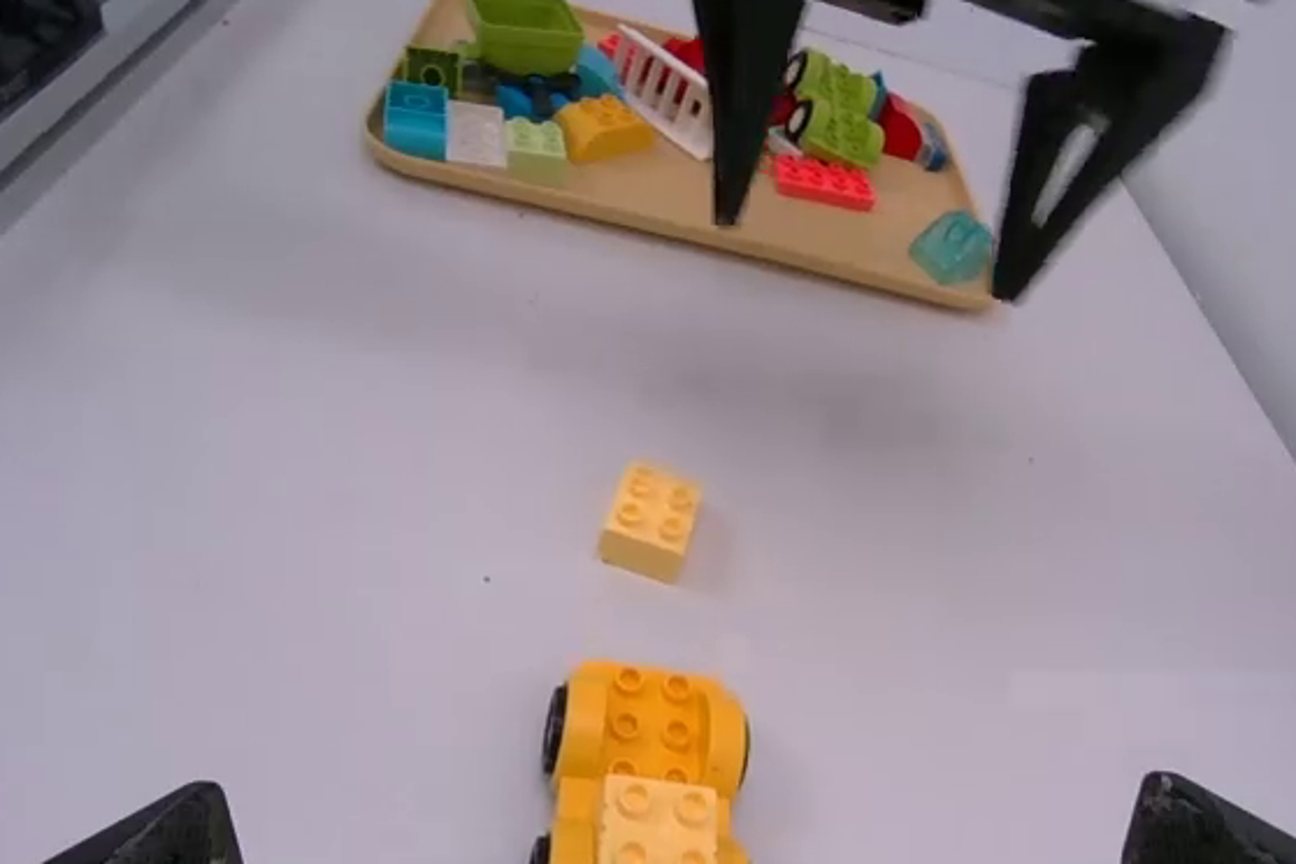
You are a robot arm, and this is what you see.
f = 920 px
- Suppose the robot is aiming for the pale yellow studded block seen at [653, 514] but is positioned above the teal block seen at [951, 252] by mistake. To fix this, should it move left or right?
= left
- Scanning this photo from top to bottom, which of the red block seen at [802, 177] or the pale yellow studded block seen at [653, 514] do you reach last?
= the pale yellow studded block
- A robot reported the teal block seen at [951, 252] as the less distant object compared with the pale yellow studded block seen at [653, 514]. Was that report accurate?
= no
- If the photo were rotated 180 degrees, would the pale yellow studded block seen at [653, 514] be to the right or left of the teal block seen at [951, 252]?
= right
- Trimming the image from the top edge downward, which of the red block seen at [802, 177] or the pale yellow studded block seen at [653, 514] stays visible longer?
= the pale yellow studded block
